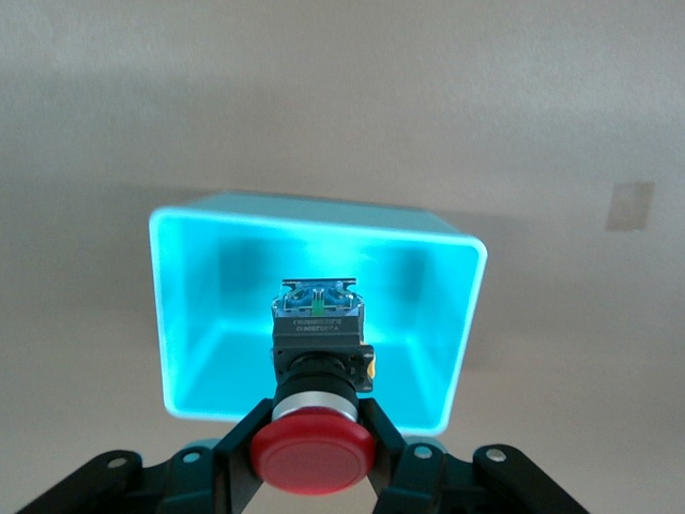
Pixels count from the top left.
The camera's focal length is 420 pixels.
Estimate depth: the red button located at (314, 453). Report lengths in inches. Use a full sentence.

The range from the camera to the red button located at (314, 453) is 5 inches.

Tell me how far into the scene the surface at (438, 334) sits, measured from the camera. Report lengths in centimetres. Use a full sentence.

In this image, the depth of the surface at (438, 334) is roughly 23 centimetres.

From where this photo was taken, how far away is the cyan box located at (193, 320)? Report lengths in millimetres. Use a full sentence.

The depth of the cyan box located at (193, 320) is 221 millimetres.

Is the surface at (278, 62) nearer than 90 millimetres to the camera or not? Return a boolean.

False

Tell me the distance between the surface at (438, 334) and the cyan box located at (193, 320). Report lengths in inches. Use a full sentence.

Going straight from the surface at (438, 334) to the cyan box located at (193, 320) covers 5 inches.

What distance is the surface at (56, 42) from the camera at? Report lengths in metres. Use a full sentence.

Seen from the camera, the surface at (56, 42) lies at a depth of 0.21 metres.

